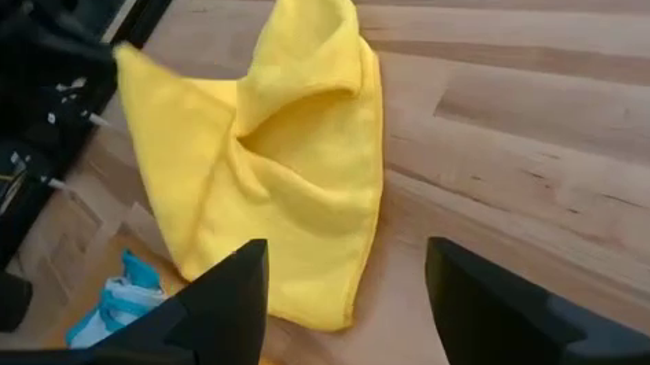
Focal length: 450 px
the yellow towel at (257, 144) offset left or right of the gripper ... 5.9 cm to the left.
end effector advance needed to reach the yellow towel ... 29.1 cm.
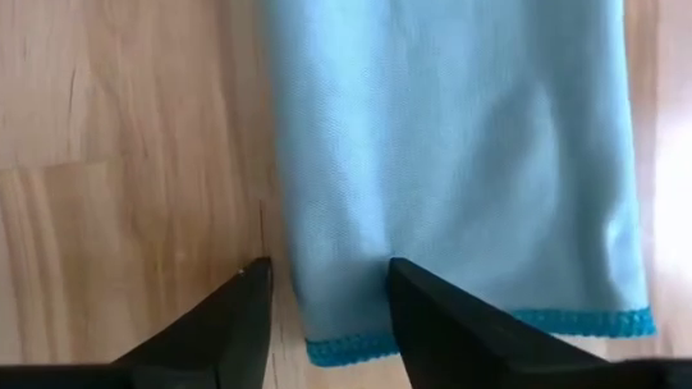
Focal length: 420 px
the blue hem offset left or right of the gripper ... 0.5 cm to the right.
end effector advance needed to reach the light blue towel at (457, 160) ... 1.2 cm.
